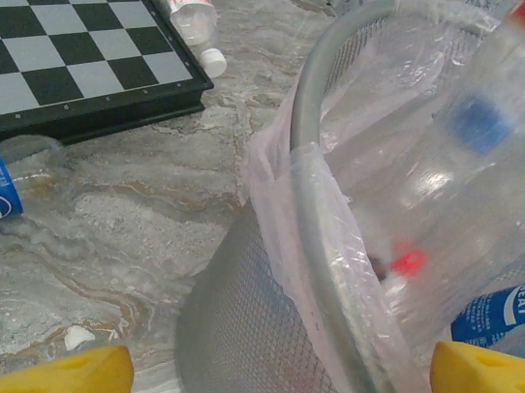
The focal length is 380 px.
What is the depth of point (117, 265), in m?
0.34
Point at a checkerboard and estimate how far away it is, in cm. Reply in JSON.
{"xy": [63, 64], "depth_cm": 36.2}
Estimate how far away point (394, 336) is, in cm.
8.8
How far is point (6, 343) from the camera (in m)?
0.28
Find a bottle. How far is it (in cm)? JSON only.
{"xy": [14, 168], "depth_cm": 29.0}
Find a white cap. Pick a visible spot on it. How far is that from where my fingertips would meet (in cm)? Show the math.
Where the fingertips would meet: at (279, 365), depth ≈ 9.3 cm
White cap: at (212, 59), depth ≈ 44.8 cm
Ahead = object depth − fingertip depth = 44.8 − 9.3 = 35.5 cm
Right of the fingertips ≈ -7.4 cm
Down from the fingertips ≈ -22.8 cm
Distance = √(ahead² + right² + down²) = √(35.5² + (-7.4)² + (-22.8)²) = 42.8 cm
